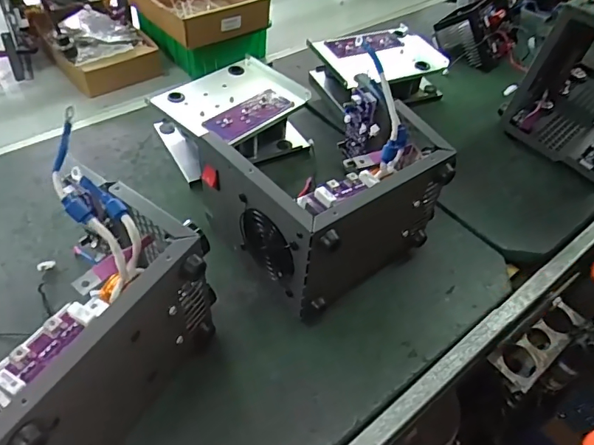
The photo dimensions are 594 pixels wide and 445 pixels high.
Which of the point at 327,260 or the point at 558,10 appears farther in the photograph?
the point at 558,10

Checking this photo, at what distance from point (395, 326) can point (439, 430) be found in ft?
1.94

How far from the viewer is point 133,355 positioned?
15.47 inches

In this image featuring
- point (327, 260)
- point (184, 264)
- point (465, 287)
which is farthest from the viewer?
point (465, 287)

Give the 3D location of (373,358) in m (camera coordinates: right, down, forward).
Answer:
(0.083, 0.147, 0.513)

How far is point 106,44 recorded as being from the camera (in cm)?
81.1

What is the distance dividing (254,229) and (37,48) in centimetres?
62.1

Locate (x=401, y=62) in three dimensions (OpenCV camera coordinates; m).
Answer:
(0.177, -0.273, 0.808)

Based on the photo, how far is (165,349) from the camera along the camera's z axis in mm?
435

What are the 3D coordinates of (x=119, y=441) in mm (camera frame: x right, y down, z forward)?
(-155, 192, 415)

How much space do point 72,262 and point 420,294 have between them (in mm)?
421

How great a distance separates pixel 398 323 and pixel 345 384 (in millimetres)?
101

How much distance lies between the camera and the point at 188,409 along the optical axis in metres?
0.46

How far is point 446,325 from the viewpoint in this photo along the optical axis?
1.777 feet

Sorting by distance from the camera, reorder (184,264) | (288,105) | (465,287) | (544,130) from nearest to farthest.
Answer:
(184,264) < (465,287) < (288,105) < (544,130)

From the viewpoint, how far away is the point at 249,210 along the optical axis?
1.637 feet

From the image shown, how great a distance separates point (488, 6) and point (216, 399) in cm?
83.2

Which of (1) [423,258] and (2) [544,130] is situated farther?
(2) [544,130]

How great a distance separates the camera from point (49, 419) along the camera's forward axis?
32.5 centimetres

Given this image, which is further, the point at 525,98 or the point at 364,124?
the point at 525,98

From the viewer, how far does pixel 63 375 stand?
0.33 meters

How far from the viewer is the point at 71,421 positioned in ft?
1.13

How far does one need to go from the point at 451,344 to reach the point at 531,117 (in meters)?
0.40
